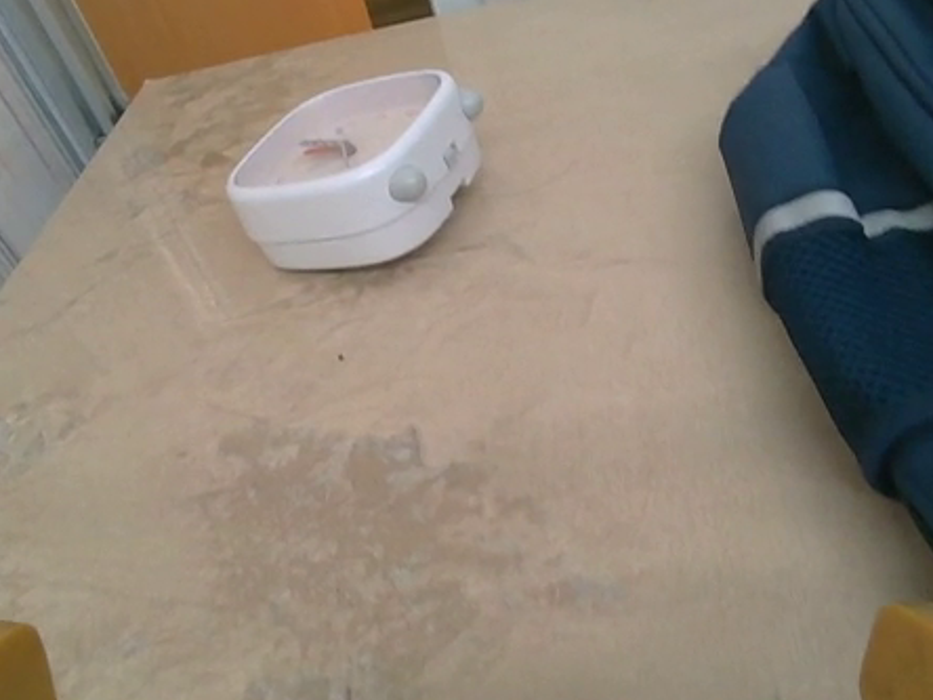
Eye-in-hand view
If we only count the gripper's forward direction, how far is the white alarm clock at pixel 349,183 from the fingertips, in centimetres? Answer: 22.5 centimetres.
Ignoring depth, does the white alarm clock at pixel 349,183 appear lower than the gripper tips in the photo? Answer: No.
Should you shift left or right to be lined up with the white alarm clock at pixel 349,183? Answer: Left.
